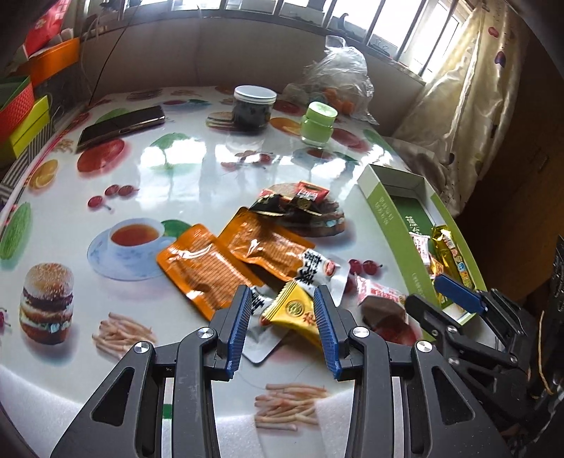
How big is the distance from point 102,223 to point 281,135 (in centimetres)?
29.3

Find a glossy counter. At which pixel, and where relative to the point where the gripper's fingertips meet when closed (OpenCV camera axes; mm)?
(197,166), offset (-101, -122, 113)

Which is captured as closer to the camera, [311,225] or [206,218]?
[206,218]

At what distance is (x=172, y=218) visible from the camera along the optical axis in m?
0.19

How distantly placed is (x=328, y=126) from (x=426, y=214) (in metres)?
0.22

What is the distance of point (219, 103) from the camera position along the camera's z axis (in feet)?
1.20

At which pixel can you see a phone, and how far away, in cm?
(122, 125), 25.0 cm

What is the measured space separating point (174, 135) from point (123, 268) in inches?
8.51

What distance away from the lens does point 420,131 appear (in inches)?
24.00

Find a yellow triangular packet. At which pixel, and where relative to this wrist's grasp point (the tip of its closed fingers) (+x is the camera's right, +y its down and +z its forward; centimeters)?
(294, 312), offset (1.1, 2.3, 2.7)

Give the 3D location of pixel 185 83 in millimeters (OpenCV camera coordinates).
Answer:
(-247, -399, 420)

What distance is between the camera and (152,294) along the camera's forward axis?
149 millimetres

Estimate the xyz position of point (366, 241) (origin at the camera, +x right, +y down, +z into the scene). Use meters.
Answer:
(0.101, 0.006, 0.239)

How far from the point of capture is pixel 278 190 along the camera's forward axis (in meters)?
0.25

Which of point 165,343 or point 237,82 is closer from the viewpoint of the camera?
point 165,343

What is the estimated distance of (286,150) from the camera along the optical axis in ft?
1.01

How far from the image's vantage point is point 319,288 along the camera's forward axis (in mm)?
114

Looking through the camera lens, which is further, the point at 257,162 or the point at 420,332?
the point at 257,162

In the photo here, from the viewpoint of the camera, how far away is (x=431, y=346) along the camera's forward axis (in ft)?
0.20

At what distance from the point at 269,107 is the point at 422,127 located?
2.101 feet
